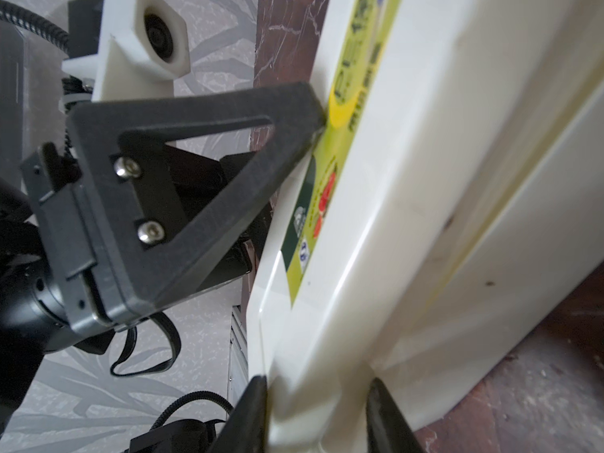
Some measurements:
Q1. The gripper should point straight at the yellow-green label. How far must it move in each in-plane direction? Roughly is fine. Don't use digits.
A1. one inch to the right / four inches up

